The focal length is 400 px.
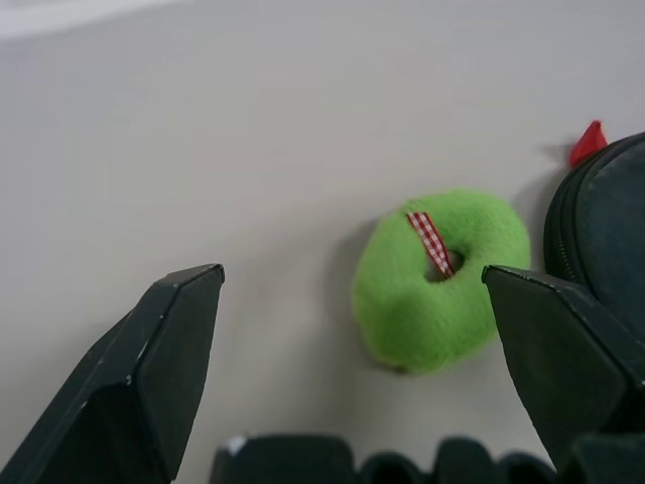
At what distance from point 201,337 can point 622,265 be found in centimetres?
14.4

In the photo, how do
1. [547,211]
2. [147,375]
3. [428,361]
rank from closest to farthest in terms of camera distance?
[147,375] < [428,361] < [547,211]

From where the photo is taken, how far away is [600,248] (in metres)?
0.144

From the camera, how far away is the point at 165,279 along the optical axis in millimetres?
81

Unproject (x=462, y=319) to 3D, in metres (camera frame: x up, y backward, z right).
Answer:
(-0.022, -0.117, 0.041)

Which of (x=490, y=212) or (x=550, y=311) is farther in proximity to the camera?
(x=490, y=212)

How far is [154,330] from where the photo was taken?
0.065 m

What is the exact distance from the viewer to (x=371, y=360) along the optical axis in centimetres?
13.1

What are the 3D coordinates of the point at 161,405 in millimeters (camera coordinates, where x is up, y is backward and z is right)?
(-26, -64, -26)

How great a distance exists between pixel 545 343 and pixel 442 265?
5.9 cm

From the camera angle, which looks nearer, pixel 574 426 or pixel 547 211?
pixel 574 426

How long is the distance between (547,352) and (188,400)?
6.9cm

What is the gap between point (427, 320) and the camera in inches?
4.59

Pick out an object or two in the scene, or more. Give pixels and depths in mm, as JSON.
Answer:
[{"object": "green tag", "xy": [438, 278], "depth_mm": 134}]

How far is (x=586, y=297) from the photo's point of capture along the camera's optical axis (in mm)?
73

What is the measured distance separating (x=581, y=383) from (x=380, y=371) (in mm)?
69

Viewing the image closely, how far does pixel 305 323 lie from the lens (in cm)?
13.6

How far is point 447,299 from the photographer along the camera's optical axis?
0.120m
